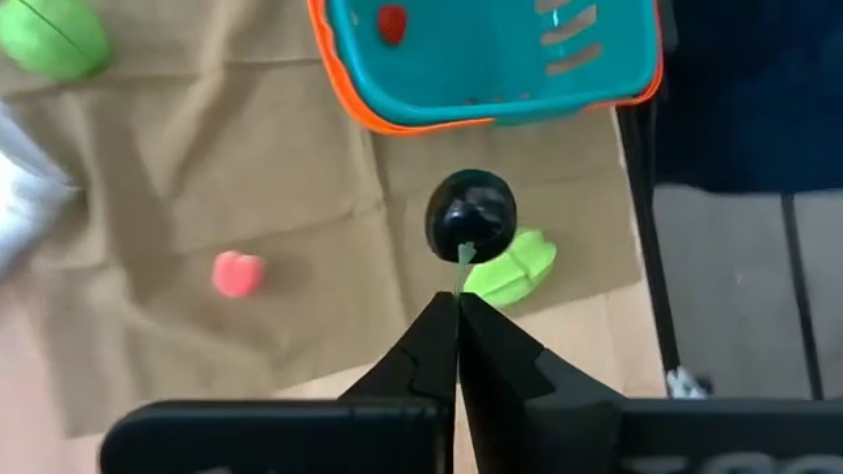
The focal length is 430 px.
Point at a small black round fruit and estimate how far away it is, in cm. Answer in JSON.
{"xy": [470, 215], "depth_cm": 10.3}
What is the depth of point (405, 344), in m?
0.076
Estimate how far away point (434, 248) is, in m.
0.111
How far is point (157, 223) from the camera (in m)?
0.280
